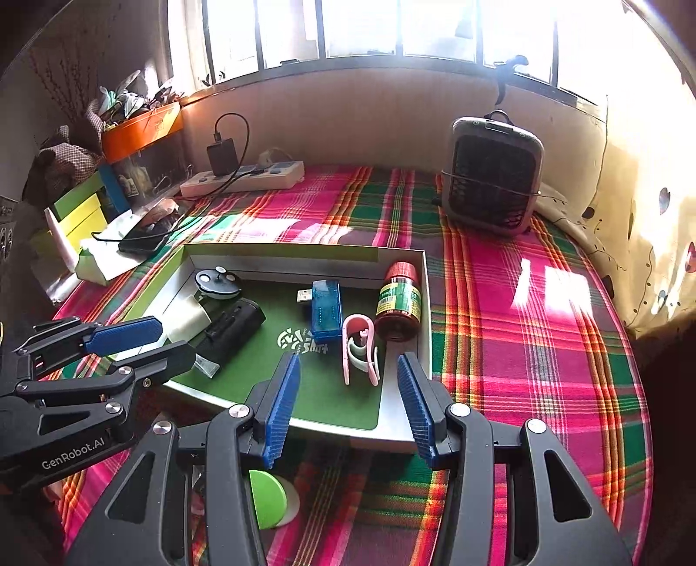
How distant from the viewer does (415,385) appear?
9.3cm

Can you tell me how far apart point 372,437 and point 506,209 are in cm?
27.8

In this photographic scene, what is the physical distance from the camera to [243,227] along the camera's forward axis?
0.33 metres

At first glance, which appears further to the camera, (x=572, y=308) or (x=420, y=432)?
(x=572, y=308)

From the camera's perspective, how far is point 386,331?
183mm

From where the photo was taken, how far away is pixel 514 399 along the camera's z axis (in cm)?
14.9

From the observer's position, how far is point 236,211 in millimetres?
367

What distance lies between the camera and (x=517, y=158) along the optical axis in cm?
21.7

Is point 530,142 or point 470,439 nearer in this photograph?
point 470,439

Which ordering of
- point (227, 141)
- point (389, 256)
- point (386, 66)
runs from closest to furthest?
point (389, 256) < point (386, 66) < point (227, 141)

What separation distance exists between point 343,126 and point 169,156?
448 mm

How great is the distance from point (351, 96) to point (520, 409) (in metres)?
0.51

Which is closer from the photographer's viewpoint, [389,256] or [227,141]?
[389,256]

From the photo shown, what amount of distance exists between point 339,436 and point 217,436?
6.9 cm

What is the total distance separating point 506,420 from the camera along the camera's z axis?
0.459 ft

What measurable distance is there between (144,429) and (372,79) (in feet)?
1.84

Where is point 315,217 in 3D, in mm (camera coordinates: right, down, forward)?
(-39, -96, 334)

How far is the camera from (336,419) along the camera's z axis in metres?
0.15

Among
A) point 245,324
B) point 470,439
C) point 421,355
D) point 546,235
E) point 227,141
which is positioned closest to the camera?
point 470,439

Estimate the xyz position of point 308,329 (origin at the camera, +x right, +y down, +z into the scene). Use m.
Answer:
(-0.029, 0.029, 0.205)

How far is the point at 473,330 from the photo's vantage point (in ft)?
0.64

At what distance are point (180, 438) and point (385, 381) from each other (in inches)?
5.23

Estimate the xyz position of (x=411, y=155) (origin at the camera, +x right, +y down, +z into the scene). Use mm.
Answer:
(120, -251, 435)
